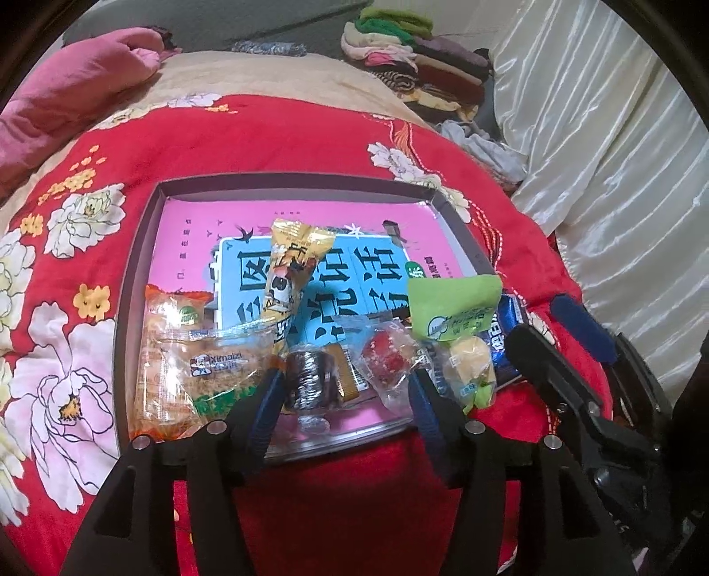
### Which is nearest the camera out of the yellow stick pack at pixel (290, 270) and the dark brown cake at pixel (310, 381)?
the dark brown cake

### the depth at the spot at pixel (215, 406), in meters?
0.106 meters

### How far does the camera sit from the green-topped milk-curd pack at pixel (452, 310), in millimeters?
147 millimeters

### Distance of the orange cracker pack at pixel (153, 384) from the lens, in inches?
4.5 inches

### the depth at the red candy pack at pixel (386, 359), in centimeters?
14.3 centimeters

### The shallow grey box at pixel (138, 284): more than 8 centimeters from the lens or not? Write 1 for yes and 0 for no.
1

